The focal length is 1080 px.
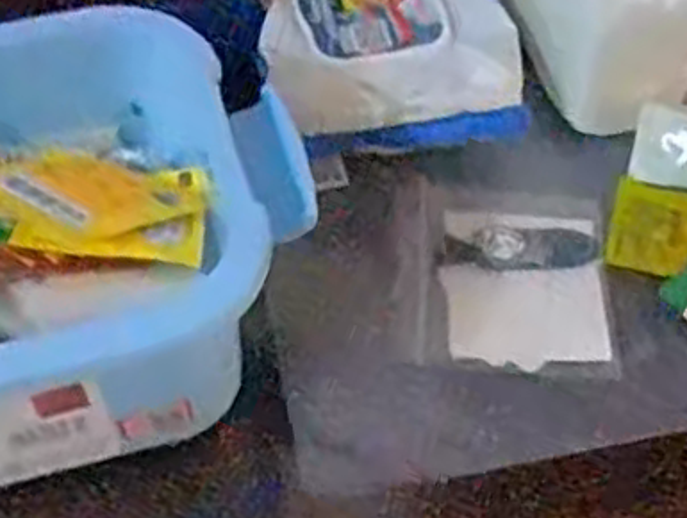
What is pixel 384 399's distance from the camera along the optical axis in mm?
414

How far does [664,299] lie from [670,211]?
1.94 inches

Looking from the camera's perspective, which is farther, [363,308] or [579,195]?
[579,195]

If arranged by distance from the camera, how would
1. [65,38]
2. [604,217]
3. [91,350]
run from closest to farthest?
[91,350], [65,38], [604,217]

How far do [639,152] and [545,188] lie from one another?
47mm

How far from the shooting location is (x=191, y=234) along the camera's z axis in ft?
1.254

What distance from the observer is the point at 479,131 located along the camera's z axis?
456mm

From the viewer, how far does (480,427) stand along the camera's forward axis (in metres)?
0.409

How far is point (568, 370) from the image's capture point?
419 millimetres

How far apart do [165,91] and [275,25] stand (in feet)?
0.292

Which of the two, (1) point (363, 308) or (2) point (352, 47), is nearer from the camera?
(1) point (363, 308)

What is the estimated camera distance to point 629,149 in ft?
1.597

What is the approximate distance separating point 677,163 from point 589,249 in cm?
6.1

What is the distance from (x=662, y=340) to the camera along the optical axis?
1.395 ft

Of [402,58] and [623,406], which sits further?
[402,58]

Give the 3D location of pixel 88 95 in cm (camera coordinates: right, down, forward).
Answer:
(-9.7, -6.2, 41.3)

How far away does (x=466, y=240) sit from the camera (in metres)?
0.451

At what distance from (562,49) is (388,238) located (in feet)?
0.393

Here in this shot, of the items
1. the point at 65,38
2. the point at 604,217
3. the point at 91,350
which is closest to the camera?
the point at 91,350

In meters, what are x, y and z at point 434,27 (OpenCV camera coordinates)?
(0.041, -0.105, 0.492)

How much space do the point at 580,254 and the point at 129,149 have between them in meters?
0.190

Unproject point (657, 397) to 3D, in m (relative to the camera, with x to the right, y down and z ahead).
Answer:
(0.120, 0.053, 0.413)

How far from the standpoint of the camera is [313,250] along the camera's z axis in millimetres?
435
